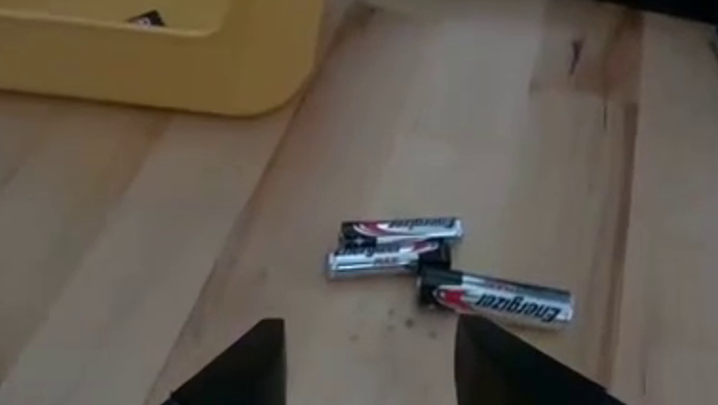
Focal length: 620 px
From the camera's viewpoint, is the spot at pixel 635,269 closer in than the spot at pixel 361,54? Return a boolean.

True

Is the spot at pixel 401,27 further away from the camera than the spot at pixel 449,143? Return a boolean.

True

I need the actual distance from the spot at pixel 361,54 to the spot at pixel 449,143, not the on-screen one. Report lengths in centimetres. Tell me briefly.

6.4 centimeters or so.

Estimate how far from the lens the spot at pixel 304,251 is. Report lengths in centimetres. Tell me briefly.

Roughly 22.5 centimeters.

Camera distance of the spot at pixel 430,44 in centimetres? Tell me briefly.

Around 30.0 centimeters.

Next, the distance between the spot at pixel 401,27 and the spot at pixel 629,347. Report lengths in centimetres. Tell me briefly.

Best guess: 17.6 centimeters.

